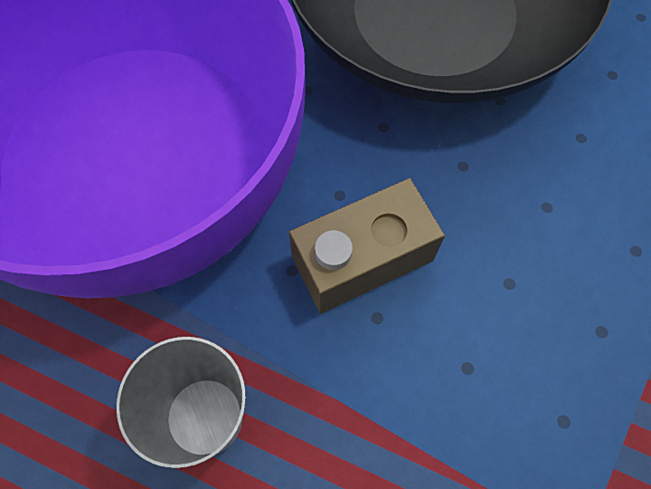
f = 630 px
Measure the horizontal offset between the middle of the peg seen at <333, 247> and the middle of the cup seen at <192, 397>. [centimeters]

9 cm

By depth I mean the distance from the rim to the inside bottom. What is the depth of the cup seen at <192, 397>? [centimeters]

5 cm

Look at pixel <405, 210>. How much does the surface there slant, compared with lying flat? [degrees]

0 degrees

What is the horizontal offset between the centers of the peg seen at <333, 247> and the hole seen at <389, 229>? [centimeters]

3 cm

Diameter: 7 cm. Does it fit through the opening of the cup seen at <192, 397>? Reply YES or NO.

NO

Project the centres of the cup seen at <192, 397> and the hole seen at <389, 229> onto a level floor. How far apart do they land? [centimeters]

12 cm

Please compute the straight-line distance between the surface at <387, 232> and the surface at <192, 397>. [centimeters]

12 cm

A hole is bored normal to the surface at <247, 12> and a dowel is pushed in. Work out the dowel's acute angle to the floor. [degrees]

11 degrees

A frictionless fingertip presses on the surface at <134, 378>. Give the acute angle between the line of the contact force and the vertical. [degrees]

82 degrees

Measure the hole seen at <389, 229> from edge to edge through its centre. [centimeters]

2 cm

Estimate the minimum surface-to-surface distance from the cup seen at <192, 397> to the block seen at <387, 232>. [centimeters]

5 cm

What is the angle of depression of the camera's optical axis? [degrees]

68 degrees

